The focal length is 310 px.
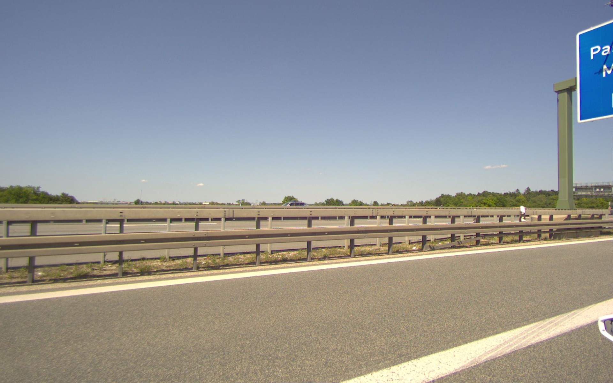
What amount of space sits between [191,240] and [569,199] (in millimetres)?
17819

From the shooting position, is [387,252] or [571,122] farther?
[571,122]

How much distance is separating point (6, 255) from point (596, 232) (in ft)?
69.2

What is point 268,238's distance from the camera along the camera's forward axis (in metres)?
7.01

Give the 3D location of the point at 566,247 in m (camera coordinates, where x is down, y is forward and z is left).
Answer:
(1.58, 9.70, -7.96)

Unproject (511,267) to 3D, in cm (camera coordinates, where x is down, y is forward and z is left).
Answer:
(152, 676, -437)

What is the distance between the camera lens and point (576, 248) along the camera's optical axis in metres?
9.52

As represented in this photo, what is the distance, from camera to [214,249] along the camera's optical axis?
9.78m

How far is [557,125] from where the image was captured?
1552 centimetres

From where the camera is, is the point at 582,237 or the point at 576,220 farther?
the point at 576,220

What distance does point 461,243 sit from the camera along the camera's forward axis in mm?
11016

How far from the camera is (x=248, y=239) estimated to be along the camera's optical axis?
22.1 ft

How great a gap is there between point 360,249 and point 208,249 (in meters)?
4.68

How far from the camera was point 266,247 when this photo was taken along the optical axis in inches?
350

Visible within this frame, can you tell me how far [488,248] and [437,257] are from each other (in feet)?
8.94

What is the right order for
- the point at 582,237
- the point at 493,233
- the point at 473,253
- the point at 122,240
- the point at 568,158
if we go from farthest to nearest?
the point at 568,158, the point at 582,237, the point at 493,233, the point at 473,253, the point at 122,240

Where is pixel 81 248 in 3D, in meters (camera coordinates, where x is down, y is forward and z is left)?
(0.90, 5.38, 3.90)

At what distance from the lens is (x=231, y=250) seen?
31.5 feet

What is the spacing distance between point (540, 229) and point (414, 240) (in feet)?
18.8

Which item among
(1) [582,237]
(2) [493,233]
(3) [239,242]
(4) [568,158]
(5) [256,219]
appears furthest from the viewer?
(4) [568,158]

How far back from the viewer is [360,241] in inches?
473

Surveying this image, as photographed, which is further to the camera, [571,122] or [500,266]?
[571,122]

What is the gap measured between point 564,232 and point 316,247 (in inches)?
479
